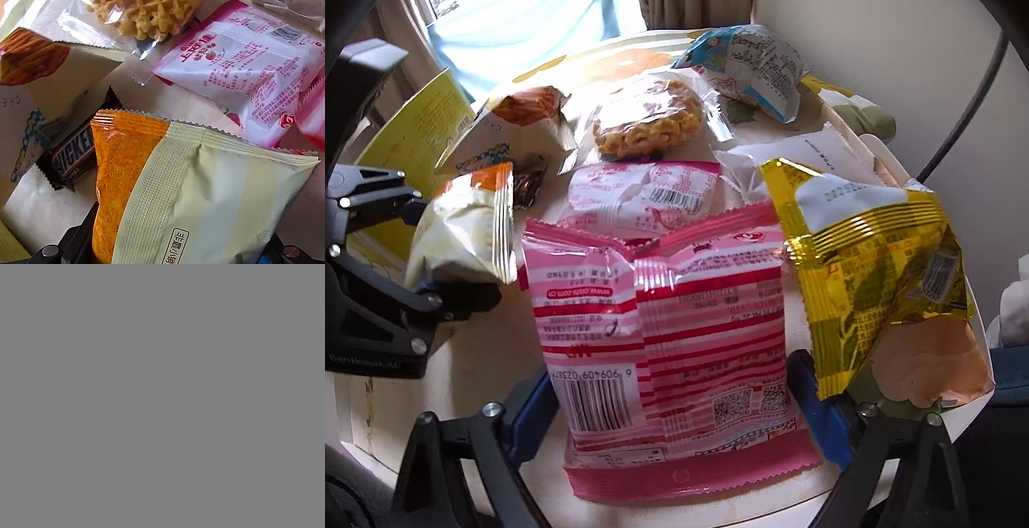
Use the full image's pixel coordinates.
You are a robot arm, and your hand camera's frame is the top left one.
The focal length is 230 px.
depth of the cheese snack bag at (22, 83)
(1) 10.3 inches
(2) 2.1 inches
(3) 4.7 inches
(3) 4.7 inches
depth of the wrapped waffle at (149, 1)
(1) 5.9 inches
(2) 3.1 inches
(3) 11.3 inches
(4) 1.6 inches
(1) 5.9 inches
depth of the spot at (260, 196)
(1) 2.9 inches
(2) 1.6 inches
(1) 2.9 inches
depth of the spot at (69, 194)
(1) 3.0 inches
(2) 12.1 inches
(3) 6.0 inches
(3) 6.0 inches
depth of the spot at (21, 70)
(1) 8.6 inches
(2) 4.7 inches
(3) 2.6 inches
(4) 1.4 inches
(2) 4.7 inches
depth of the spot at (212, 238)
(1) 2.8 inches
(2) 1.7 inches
(1) 2.8 inches
